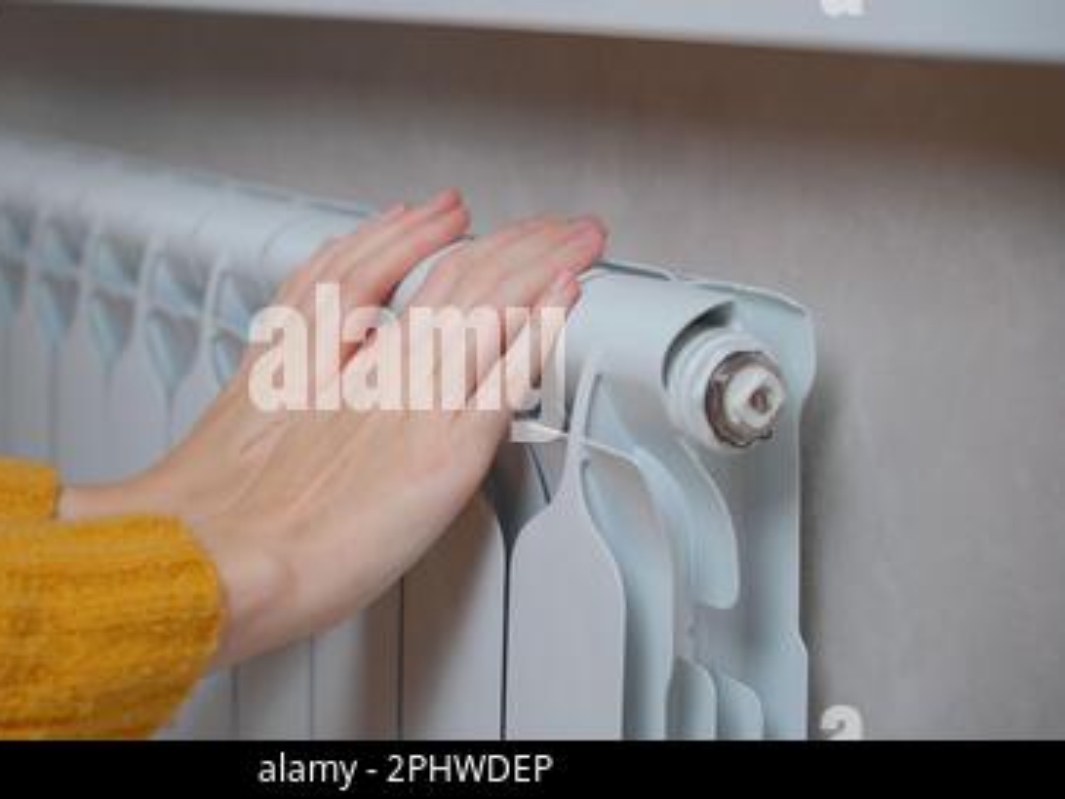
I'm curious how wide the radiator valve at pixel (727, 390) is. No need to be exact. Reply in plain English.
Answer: Close to 39 mm.
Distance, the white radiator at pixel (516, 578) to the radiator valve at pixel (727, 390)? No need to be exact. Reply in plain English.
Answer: 125 mm or so.
